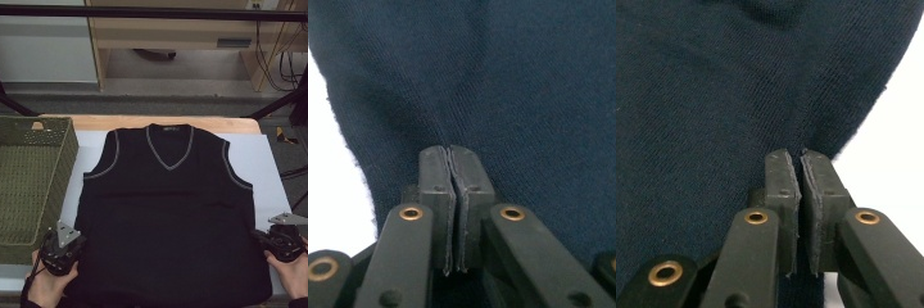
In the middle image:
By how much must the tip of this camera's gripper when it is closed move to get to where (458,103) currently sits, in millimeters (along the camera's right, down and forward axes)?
(7, -29, 8)

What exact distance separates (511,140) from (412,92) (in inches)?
1.76

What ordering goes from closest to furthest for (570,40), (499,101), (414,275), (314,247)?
(414,275), (314,247), (499,101), (570,40)

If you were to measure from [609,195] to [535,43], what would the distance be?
8.1cm

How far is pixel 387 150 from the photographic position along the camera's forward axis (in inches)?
4.11

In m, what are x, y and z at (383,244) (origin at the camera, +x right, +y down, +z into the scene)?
(-0.017, 0.020, 0.059)

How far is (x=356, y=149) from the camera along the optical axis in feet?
0.334

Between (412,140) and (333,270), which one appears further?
(412,140)

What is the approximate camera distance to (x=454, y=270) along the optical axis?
0.275 feet

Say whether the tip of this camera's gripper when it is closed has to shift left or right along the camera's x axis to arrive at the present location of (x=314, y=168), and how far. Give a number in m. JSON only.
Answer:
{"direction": "left", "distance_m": 0.056}

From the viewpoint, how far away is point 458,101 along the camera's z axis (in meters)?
0.122

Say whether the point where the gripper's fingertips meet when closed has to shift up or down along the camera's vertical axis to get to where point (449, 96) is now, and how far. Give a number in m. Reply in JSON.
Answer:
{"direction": "up", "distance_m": 0.032}

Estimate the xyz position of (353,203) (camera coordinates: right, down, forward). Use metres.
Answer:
(-0.044, 0.020, 0.108)

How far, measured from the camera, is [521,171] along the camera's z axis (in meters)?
0.109

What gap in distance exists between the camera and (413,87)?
11.6 cm

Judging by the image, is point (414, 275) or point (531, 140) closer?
point (414, 275)

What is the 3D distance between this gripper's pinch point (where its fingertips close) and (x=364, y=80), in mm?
53

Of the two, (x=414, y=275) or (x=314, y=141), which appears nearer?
(x=414, y=275)

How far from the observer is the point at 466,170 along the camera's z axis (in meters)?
0.091

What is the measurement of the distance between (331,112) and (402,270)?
0.300 feet

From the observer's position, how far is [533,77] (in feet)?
0.447

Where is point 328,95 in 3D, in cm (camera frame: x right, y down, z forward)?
(-6.2, -2.7, 12.1)

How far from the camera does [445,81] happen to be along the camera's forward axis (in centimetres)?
12.6

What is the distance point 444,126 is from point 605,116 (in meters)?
0.072

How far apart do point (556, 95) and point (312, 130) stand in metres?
0.114

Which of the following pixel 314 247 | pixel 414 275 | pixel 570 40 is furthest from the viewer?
pixel 570 40

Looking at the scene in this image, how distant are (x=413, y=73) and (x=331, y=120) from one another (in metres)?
0.042
